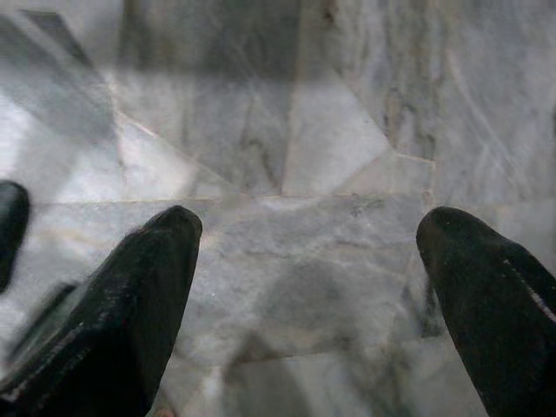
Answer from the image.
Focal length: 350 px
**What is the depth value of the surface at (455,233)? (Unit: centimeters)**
8.5 cm

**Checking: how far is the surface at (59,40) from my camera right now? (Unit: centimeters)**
58.0 cm

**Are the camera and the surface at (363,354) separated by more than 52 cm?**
Yes

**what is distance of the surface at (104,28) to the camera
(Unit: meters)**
0.593 m

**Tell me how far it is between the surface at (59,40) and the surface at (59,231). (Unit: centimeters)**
31.6 cm

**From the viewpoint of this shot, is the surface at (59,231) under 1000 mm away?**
Yes

